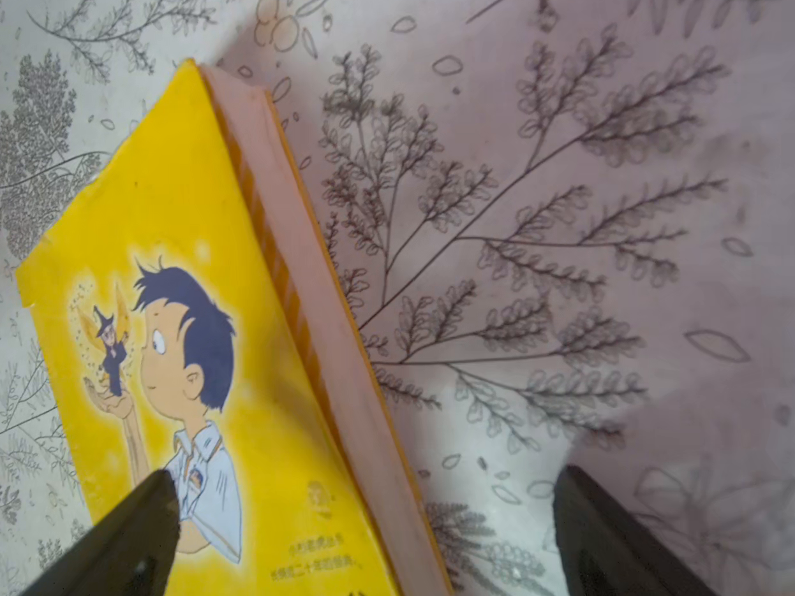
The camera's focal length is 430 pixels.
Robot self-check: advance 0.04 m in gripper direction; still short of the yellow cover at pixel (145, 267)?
yes
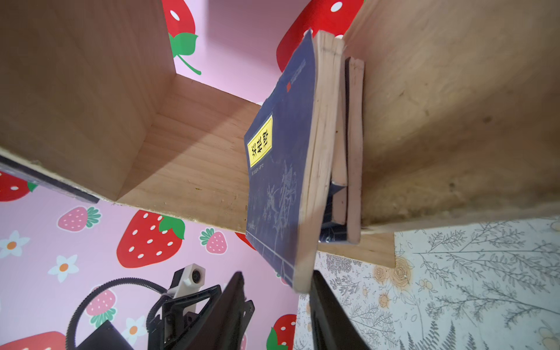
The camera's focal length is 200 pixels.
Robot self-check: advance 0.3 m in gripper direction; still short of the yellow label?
no
